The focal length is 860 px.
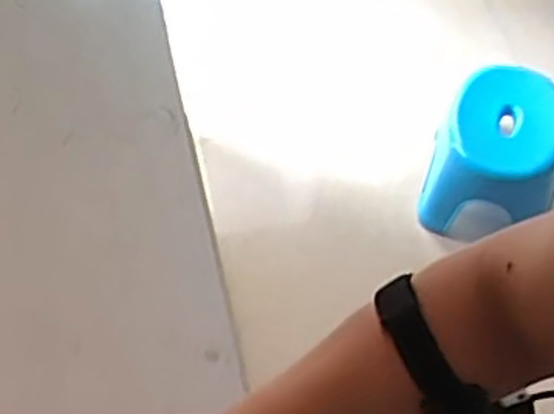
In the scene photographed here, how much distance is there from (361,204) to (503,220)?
0.335 meters

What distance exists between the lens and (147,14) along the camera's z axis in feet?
2.970

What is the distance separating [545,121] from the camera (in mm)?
1650

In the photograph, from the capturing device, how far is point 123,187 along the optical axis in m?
0.817

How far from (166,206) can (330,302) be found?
32.75 inches

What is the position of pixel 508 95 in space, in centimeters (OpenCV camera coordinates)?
(43.3, -20.8, 165.1)

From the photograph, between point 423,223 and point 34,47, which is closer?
point 34,47

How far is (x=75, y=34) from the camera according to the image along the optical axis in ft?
2.884

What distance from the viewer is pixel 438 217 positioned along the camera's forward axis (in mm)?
1695

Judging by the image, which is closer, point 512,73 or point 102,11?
point 102,11

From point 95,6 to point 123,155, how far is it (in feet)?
0.664

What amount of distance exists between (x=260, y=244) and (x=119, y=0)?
29.15 inches

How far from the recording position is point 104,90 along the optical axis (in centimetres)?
85.1

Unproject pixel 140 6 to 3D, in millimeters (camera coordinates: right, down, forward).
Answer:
(-143, -207, 912)

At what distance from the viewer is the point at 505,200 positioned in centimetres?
158.1

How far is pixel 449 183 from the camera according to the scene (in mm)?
1650

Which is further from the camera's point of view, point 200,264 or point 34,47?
point 34,47

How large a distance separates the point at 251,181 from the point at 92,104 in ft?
2.822

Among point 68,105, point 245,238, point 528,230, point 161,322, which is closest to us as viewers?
point 528,230

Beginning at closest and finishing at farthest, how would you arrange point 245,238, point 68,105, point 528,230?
point 528,230 < point 68,105 < point 245,238

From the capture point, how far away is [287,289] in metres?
1.579

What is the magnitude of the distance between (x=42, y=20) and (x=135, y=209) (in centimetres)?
23.6

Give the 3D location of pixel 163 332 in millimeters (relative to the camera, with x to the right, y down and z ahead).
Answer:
(-101, 112, 755)
